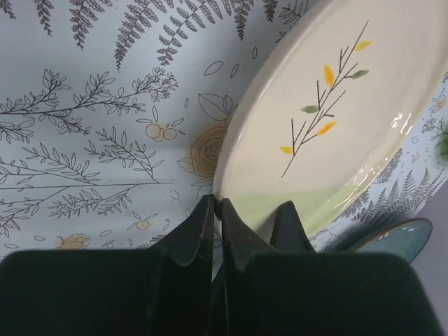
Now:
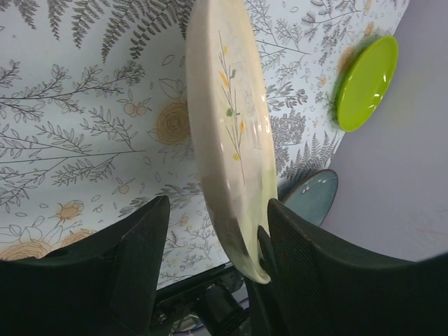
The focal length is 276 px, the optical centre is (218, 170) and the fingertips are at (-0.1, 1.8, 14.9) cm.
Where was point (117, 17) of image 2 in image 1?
[139, 3]
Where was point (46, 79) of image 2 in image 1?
[35, 89]
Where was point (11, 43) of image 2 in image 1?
out of view
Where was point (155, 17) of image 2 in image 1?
[199, 5]
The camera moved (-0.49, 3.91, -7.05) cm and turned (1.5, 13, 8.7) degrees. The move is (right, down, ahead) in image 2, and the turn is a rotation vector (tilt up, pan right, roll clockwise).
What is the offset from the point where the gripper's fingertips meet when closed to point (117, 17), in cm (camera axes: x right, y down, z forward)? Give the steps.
Same point in image 1: (139, 3)
Lens distortion: small
Without the rotation = (139, 3) rotated by (-1.5, -13, -8.7) degrees = (40, 15)
Parallax in x = 40 - 117 = -77 px
Pixels from centre = 40 - 218 = -178 px
Depth = (focal length * move right - pixels from centre * move ahead) / parallax = (276 * (-0.49) - (-178) * (-7.05)) / (-77) = (-135.24 - 1254.9) / (-77) = -1390.14 / (-77) = 18.1 cm
Right of the camera: about -6.8 cm
Down from the camera: about -10.2 cm
Offset = (right, down, depth) - fingertips = (-6.8, -10.2, 18.1) - (-0.1, 1.8, 14.9) = (-6.7, -12.0, 3.2) cm
If I closed now, would that point be between the fingertips? no
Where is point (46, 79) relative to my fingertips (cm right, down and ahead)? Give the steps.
Same point in image 1: (35, 89)
Lens distortion: small
Without the rotation = (35, 89) rotated by (-1.5, -13, -8.7) degrees = (-84, 120)
Parallax in x = -84 - 46 = -130 px
Pixels from centre = -84 - 218 = -302 px
Depth = (focal length * move right - pixels from centre * move ahead) / parallax = (276 * (-0.49) - (-302) * (-7.05)) / (-130) = (-135.24 - 2129.1) / (-130) = -2264.34 / (-130) = 17.4 cm
Right of the camera: about -11.0 cm
Down from the camera: about -5.8 cm
Offset = (right, down, depth) - fingertips = (-11.0, -5.8, 17.4) - (-0.1, 1.8, 14.9) = (-10.9, -7.6, 2.5) cm
If I closed now, would that point be between the fingertips? no
